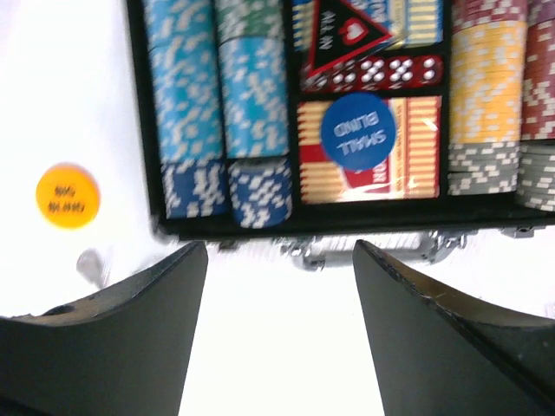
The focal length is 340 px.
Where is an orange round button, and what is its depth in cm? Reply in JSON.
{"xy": [68, 195], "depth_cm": 25.7}
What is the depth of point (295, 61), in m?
0.213
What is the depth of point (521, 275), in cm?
25.8
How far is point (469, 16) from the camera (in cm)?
19.4
